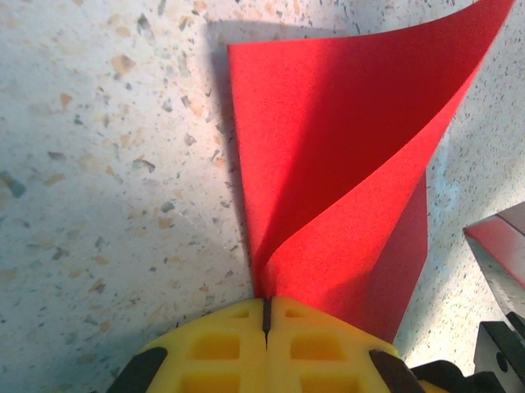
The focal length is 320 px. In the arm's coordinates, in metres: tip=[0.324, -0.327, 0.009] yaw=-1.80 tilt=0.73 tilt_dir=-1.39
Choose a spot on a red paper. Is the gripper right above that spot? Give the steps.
Red paper: at (343, 118)
Where the gripper would land: (262, 310)
Gap right in the image ≈ 0.025 m
Gap up in the image ≈ 0.056 m
Image right, in the arm's axes = (cos(yaw), sin(yaw)) = (cos(-1.80), sin(-1.80)) = (-0.227, -0.974)
Image up, in the arm's axes = (-sin(yaw), cos(yaw)) = (0.974, -0.227)
Move = gap right × image right + gap up × image up = 0.025 × (-0.227, -0.974) + 0.056 × (0.974, -0.227) = (0.049, -0.037) m
New position = tip + move = (0.324, -0.327) + (0.049, -0.037) = (0.373, -0.364) m
Length of the move = √(0.049² + (-0.037)²) = 0.061 m
Lined up (within 0.02 m)? 0.061 ≥ 0.02, so no
